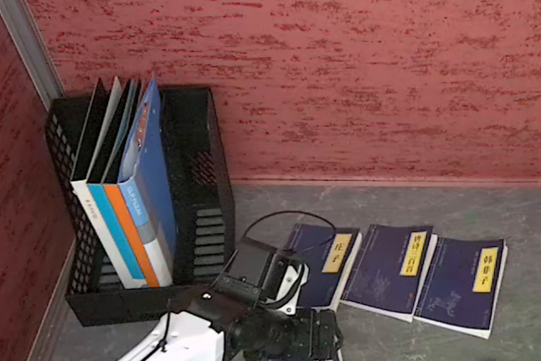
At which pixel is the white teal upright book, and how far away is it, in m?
(93, 196), 0.816 m
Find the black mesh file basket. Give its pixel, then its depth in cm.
(138, 171), 80.7 cm
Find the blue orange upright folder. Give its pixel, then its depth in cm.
(142, 197), 83.6 cm
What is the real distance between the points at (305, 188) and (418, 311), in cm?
37.3
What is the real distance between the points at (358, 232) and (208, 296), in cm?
51.3
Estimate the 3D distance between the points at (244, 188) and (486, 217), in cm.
48.9
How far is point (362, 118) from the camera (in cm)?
113.5
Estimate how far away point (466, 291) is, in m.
1.061
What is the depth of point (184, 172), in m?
1.112
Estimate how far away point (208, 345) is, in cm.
58.2
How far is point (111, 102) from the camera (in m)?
0.912
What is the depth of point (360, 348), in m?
0.999
